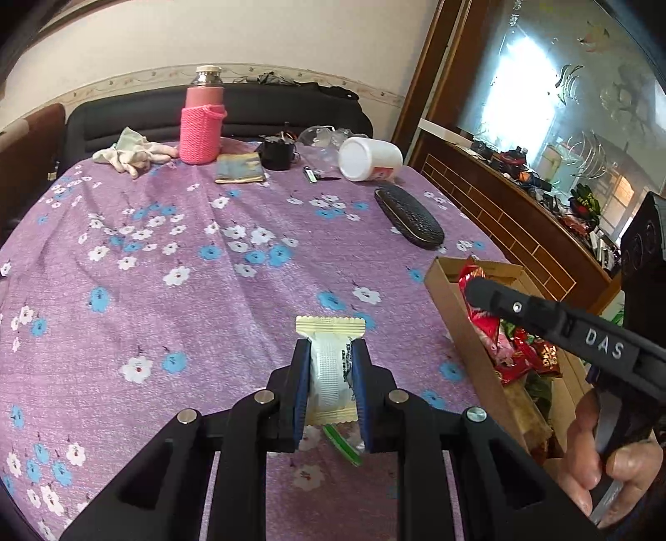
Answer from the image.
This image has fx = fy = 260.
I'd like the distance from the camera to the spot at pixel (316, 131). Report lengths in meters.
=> 0.435 m
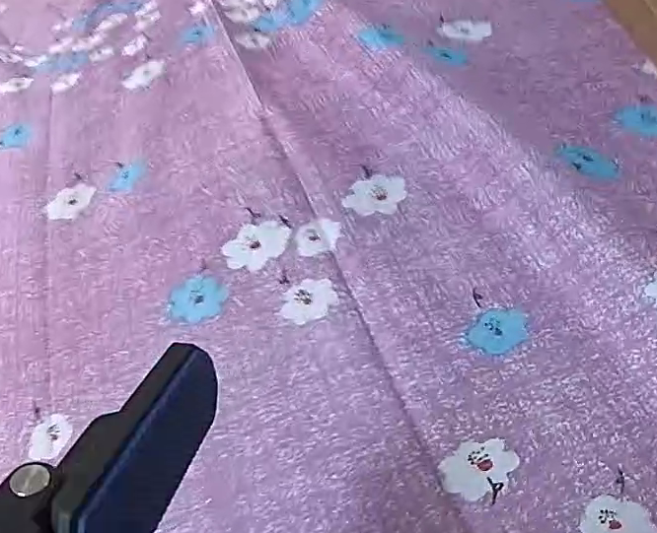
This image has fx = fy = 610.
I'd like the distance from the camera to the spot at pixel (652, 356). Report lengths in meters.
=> 0.163 m
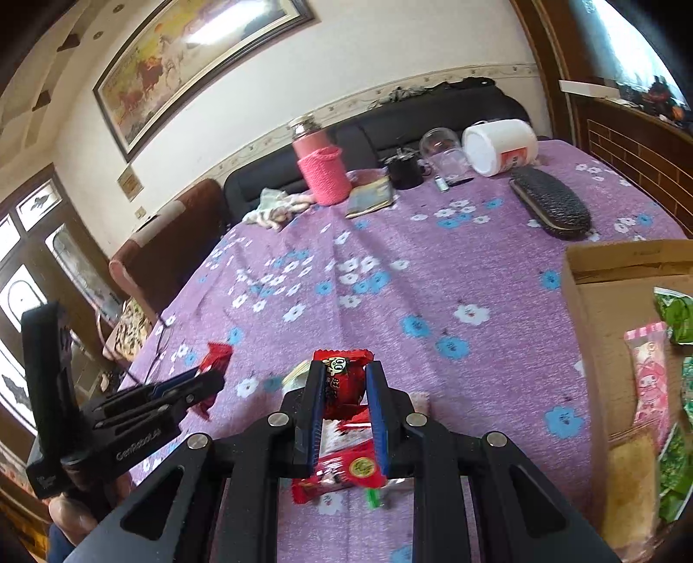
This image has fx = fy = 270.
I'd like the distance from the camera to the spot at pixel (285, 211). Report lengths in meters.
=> 0.526 m
